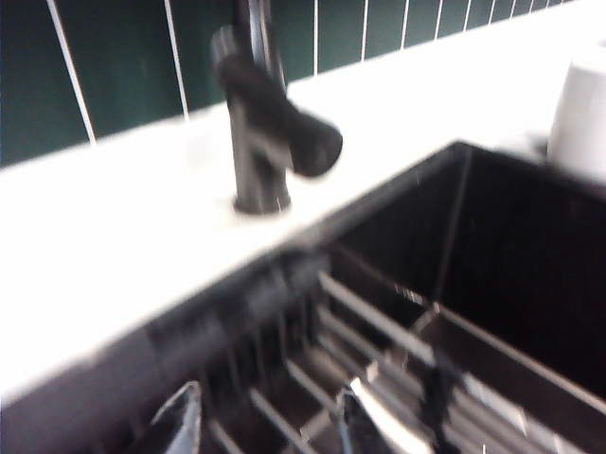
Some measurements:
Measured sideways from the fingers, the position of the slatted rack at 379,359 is 5.2 cm right.
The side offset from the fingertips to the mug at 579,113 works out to 25.2 cm right.
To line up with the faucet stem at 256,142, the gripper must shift left.
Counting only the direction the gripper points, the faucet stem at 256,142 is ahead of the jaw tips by 22.7 cm.
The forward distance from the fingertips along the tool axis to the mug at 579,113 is 33.6 cm.
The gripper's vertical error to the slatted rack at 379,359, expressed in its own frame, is 12.8 cm down.
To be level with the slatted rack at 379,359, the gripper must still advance 13.6 cm.
